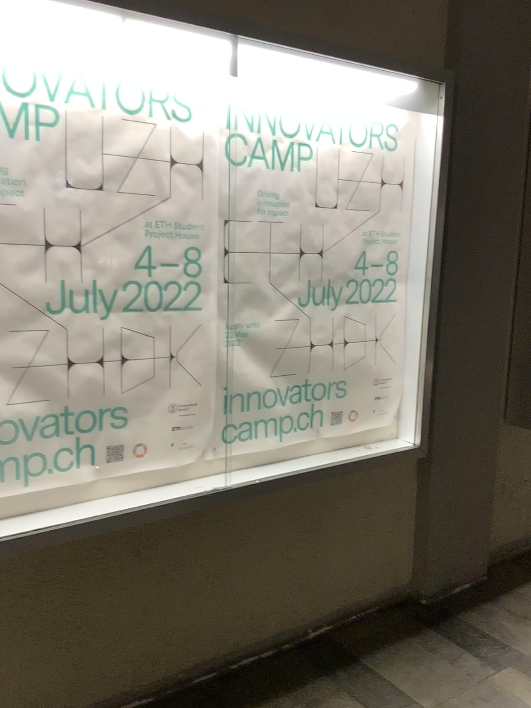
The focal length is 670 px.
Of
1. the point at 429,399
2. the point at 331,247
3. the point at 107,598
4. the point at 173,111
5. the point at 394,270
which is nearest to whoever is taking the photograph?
the point at 173,111

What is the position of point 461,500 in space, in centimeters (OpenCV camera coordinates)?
(89, 67, 306)

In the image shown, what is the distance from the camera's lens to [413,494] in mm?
2965

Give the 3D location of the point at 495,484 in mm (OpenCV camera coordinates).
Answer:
(1156, 656, 3367)

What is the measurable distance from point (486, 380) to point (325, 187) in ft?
3.90

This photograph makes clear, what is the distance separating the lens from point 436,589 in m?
3.09

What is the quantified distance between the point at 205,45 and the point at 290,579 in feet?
6.28

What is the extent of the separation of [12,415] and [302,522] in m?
1.23

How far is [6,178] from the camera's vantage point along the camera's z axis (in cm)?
178

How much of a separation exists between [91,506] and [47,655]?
1.68 ft

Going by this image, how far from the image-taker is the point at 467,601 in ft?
9.89

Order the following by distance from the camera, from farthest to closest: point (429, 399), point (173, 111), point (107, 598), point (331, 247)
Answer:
point (429, 399), point (331, 247), point (107, 598), point (173, 111)

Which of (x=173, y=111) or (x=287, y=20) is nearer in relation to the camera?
(x=173, y=111)

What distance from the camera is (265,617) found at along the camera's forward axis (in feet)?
8.48

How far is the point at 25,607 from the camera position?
6.61 feet

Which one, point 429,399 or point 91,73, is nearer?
point 91,73

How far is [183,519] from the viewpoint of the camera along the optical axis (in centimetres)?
230

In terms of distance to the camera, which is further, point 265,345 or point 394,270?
point 394,270

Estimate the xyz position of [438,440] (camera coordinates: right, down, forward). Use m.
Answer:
(0.76, 0.38, 2.94)

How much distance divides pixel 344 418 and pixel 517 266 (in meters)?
1.22

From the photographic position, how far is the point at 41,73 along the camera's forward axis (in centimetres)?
178

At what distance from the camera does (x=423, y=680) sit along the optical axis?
8.08 feet

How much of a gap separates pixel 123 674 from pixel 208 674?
34 centimetres
